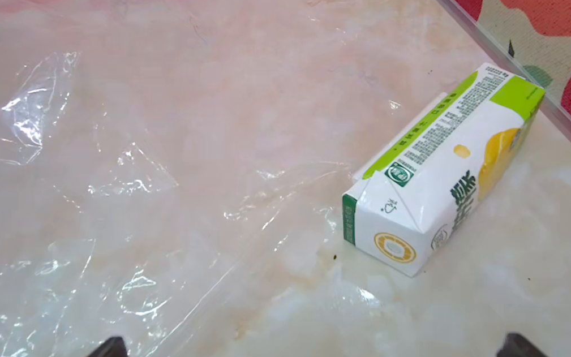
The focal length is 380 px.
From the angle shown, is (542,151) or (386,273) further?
(542,151)

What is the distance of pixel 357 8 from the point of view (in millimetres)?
406

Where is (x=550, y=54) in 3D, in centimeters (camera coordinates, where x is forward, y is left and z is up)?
(35.7, -26.5, 11.6)

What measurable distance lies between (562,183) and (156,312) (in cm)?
25.8

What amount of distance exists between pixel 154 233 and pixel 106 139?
0.359ft

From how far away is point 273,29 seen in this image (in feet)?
1.30

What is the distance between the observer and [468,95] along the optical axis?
0.764ft

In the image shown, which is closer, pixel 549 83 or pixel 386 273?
pixel 386 273

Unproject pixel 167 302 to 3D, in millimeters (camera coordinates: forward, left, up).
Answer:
(221, 65, -63)

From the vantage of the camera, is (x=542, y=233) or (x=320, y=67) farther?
(x=320, y=67)

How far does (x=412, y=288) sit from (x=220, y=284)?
0.11 m

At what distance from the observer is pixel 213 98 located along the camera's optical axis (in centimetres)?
33.5

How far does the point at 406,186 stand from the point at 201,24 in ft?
1.05

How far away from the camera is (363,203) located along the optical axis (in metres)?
0.20

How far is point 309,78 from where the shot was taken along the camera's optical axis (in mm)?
338

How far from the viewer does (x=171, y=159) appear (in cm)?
29.3

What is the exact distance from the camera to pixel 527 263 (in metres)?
0.21
